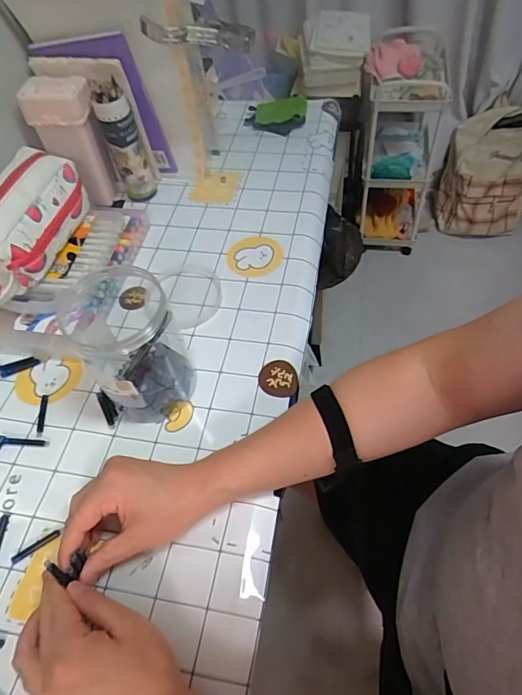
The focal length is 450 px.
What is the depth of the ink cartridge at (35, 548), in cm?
44.1
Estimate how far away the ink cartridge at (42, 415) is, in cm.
52.1
